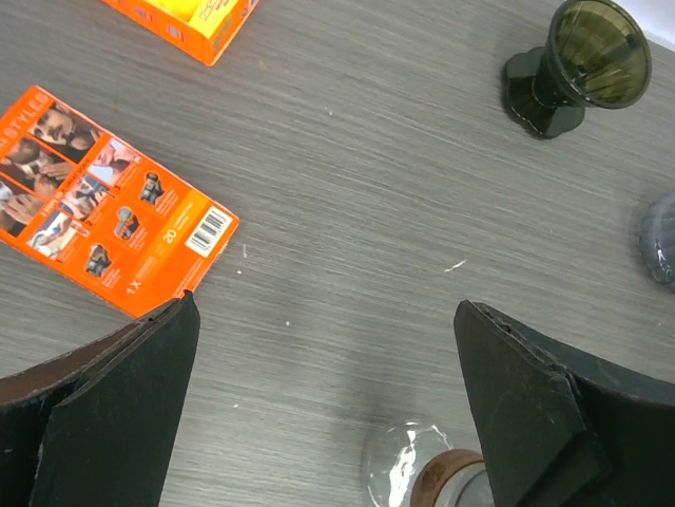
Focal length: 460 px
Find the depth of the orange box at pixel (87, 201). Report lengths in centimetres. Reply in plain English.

The orange box at pixel (87, 201) sits 32.0 centimetres from the camera.

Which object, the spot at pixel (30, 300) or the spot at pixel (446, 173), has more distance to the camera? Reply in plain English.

Of the spot at pixel (30, 300) and the spot at pixel (446, 173), the more distant from the viewpoint is the spot at pixel (446, 173).

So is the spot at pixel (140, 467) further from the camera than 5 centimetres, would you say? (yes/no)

yes

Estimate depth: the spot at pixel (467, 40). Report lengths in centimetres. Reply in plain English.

Looking through the camera, the spot at pixel (467, 40) is about 45.7 centimetres away.

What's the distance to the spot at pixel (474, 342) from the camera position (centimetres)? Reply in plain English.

The depth of the spot at pixel (474, 342) is 13.1 centimetres.

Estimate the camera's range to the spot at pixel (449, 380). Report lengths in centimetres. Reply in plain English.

Measured from the camera, the spot at pixel (449, 380) is 39.4 centimetres away.

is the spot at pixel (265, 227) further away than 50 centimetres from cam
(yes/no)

no

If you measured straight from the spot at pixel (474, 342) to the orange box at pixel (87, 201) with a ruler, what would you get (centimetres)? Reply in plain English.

The actual distance between the spot at pixel (474, 342) and the orange box at pixel (87, 201) is close to 29.4 centimetres.

